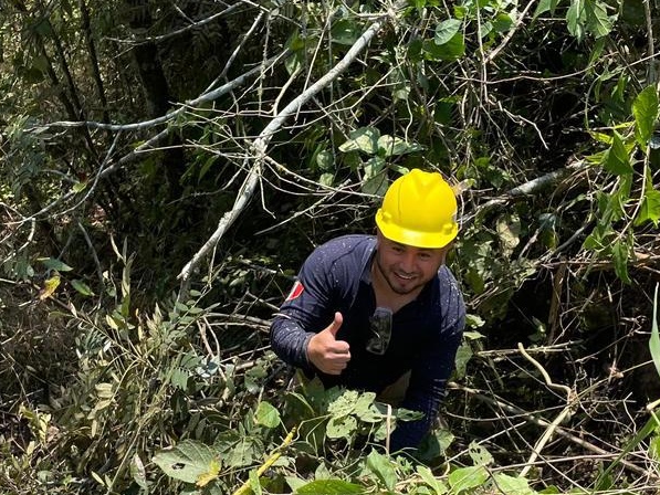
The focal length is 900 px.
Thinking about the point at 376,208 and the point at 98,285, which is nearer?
the point at 376,208

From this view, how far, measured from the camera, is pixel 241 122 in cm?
265

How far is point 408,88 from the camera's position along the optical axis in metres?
2.56

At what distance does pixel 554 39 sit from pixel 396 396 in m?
1.34

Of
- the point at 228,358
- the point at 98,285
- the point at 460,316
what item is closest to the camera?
the point at 460,316

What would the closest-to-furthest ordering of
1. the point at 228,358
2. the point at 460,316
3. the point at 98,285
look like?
the point at 460,316 → the point at 228,358 → the point at 98,285

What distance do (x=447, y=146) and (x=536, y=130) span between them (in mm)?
379

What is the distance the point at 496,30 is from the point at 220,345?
132 cm

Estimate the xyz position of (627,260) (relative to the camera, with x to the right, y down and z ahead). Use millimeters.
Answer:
(810, 35, 2431)

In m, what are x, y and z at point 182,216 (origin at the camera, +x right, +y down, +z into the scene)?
(-0.57, -0.12, 3.49)

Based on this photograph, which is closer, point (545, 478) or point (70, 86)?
point (545, 478)

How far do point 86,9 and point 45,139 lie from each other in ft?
2.08

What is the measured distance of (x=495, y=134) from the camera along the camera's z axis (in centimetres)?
298

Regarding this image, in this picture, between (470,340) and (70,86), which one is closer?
(470,340)

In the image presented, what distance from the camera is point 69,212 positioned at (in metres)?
3.09

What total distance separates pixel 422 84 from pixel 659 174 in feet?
2.64

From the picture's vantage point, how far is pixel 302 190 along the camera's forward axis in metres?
3.23

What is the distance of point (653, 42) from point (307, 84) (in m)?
1.06

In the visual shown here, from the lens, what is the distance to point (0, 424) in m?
2.92

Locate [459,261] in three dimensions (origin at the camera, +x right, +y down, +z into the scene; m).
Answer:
(0.39, 0.04, 2.73)

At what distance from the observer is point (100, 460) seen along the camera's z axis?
8.13 feet

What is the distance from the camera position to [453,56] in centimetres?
240

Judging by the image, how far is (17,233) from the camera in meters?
2.94
